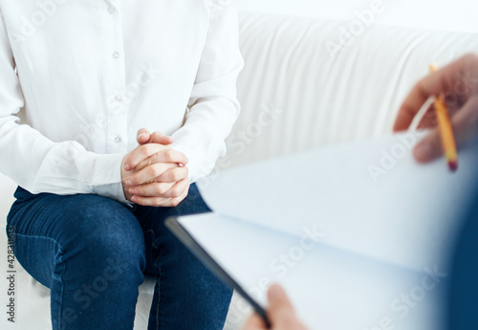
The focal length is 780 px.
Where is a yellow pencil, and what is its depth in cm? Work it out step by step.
Location: (445, 130)
Opposite edges: (432, 64), (453, 171)
Size in pixels = √((453 - 432)² + (171 - 64)²) = 109 px
True size ≈ 10.5 cm
Distance from the camera = focal length × true size / size in pixels = 780 × 10.5 / 109 = 75.1 cm
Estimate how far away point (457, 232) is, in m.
0.740
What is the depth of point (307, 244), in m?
0.827
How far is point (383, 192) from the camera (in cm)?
80.2
